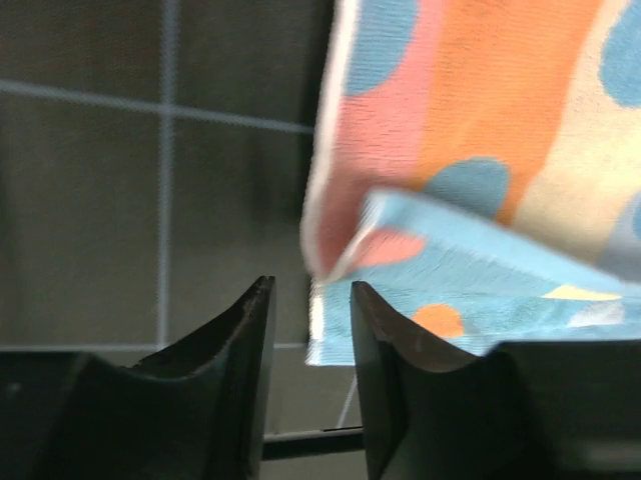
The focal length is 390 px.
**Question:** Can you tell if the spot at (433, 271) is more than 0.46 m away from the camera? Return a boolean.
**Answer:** false

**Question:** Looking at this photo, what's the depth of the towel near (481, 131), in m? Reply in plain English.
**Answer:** Along the camera's viewing axis, the towel near (481, 131) is 0.158 m out.

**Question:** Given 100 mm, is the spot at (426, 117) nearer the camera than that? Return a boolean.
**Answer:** false

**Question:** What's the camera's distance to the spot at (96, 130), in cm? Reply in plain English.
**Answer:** The range from the camera to the spot at (96, 130) is 13.0 cm.

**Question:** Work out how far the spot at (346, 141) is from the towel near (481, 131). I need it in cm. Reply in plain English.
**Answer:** The distance from the spot at (346, 141) to the towel near (481, 131) is 5.7 cm.

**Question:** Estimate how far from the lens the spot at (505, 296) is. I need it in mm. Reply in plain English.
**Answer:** The spot at (505, 296) sits 212 mm from the camera.

